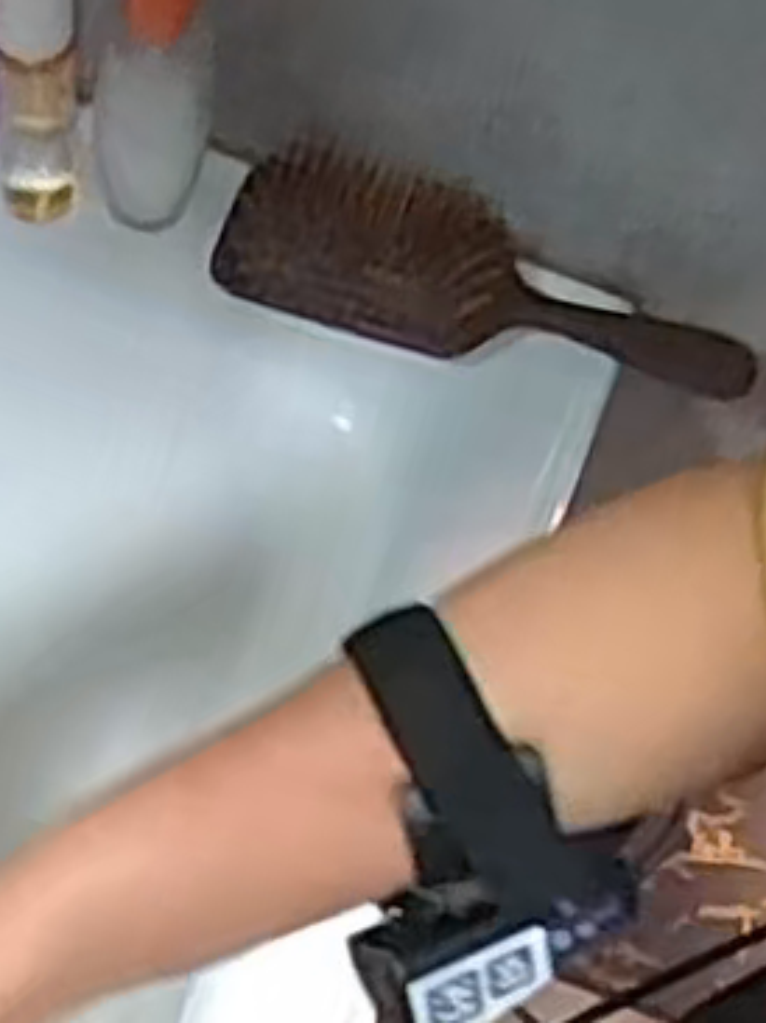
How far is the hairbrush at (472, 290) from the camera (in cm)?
79.4
